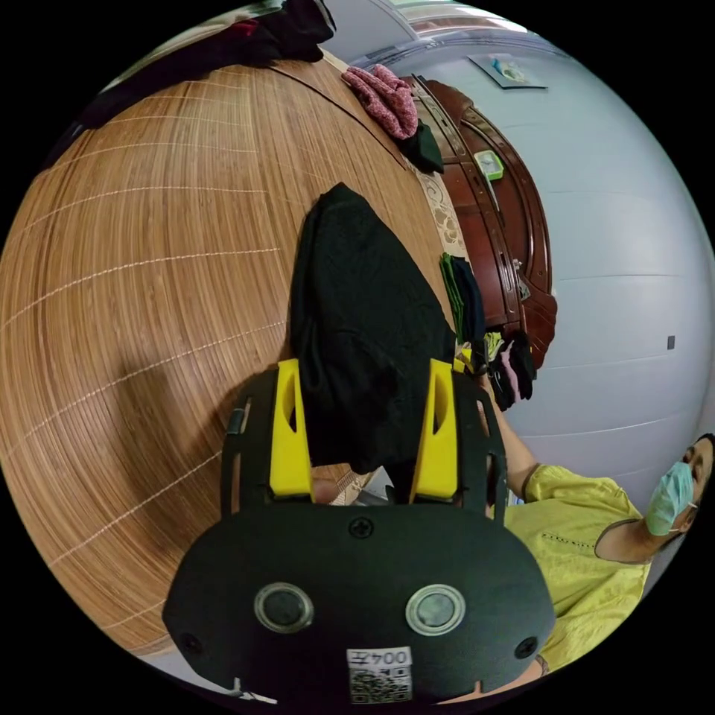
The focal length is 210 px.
Is the surface at (x=313, y=255) at less than 40 cm from the camera? Answer yes or no. Yes.
Tell me the distance from the viewpoint to the surface at (x=474, y=261). Measure in centimeters. Tell me briefly. That's 97.6 cm.
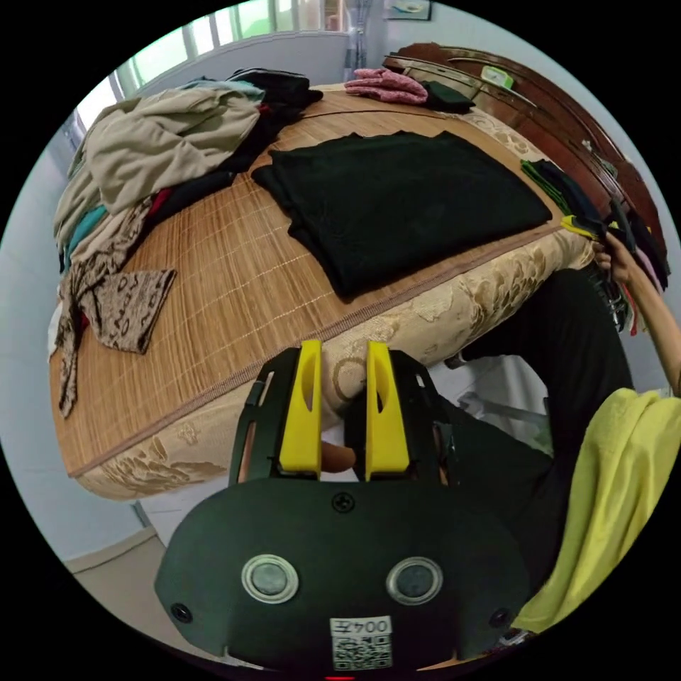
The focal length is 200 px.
Is the surface at (x=421, y=185) at less than 14 cm from the camera? Answer yes or no. No.
Tell me the distance from the viewpoint to the surface at (x=277, y=252). Measure in centimeters. Tell me briefly. That's 25.4 cm.
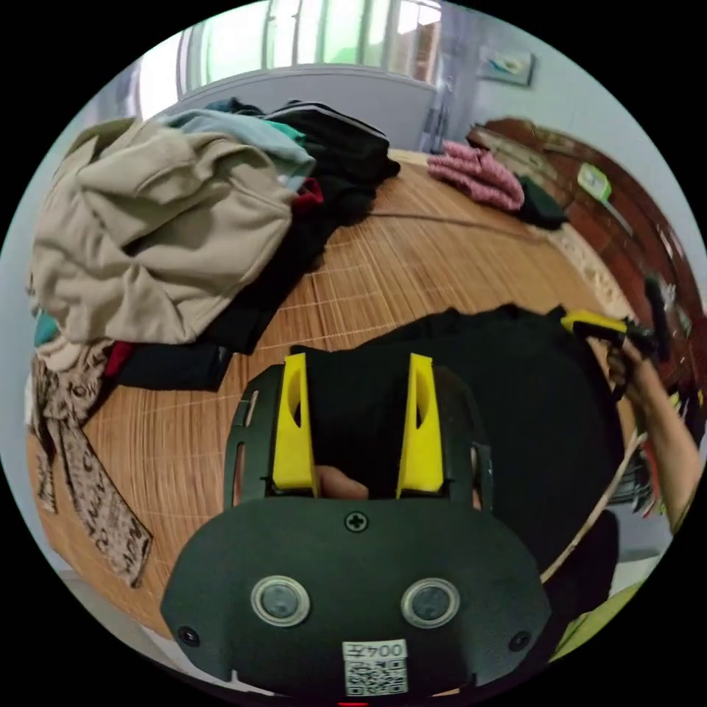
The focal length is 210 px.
Is the surface at (x=313, y=327) at less than 50 cm from the camera? Answer yes or no. Yes.
Tell me the distance from the viewpoint to the surface at (x=301, y=288). Measure in centimeters. Tell me briefly. That's 29.9 cm.
